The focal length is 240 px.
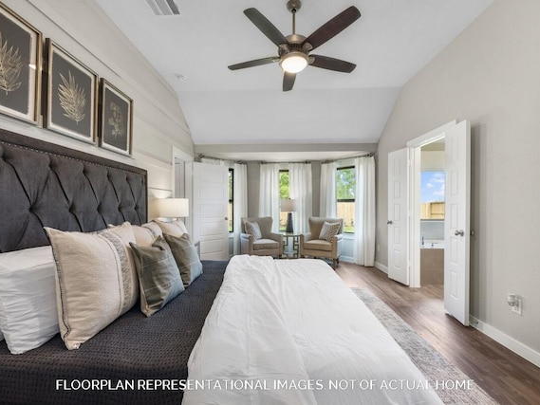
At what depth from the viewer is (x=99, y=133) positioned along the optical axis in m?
1.92

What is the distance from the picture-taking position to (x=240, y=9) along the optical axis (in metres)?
2.05

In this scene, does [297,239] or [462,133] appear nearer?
[462,133]

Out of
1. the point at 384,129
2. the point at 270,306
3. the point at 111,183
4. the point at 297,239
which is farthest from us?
the point at 297,239

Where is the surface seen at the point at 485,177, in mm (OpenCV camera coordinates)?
(2022, -232, 2265)

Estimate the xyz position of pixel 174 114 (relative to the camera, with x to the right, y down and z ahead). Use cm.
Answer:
(-146, -134, 357)

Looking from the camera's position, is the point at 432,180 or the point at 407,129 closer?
the point at 407,129

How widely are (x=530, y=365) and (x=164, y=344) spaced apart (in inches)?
99.4

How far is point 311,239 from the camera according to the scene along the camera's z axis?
4.96m

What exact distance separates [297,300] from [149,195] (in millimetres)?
2201

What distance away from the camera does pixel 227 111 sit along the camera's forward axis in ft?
13.2

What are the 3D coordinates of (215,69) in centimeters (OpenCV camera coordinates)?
(-69, -169, 299)

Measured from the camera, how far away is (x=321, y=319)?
1.11 m

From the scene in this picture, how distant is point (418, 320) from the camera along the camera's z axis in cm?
244

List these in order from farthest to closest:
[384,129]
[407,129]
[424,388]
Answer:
[384,129] → [407,129] → [424,388]

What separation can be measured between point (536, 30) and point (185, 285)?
317 cm

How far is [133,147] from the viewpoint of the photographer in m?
2.42

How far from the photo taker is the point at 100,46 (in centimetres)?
197

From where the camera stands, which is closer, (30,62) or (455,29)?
(30,62)

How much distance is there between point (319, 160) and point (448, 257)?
344cm

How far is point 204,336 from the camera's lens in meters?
0.93

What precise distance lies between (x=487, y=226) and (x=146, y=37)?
149 inches

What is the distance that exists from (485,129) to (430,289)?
85.6 inches
